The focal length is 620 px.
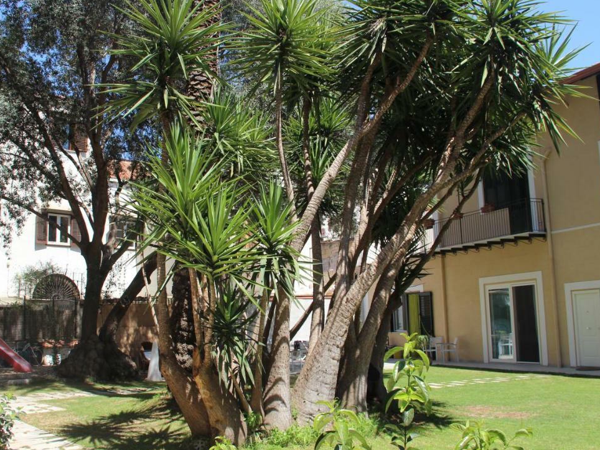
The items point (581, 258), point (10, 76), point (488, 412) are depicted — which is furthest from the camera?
point (581, 258)

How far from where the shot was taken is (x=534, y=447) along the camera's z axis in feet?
25.1

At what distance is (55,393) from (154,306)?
6977 millimetres

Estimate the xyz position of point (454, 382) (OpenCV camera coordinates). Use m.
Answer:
(3.64, 3.73, 15.14)

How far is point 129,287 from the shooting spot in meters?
16.7

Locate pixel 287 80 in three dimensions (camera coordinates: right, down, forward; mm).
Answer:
(-187, -2094, 9024)

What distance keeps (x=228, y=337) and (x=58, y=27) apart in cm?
954

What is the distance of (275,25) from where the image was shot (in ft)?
26.6

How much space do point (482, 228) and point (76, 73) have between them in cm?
1371

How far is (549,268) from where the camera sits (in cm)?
1925

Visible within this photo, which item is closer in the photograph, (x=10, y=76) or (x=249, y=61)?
(x=249, y=61)

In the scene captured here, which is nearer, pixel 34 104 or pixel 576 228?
pixel 34 104

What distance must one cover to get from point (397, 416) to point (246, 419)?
2.94 meters

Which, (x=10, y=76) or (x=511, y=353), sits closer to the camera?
(x=10, y=76)

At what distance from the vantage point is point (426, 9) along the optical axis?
826cm

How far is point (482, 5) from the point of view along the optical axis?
8407 millimetres

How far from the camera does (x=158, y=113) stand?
7.69 metres

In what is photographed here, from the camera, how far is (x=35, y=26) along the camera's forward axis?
1333cm

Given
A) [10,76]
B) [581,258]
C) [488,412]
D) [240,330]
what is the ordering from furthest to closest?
1. [581,258]
2. [10,76]
3. [488,412]
4. [240,330]

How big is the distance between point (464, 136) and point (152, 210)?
184 inches

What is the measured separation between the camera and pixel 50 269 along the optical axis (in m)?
27.9

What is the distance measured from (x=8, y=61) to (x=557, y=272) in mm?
16069

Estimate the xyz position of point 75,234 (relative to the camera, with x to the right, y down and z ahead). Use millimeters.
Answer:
(-10530, 471, 28824)
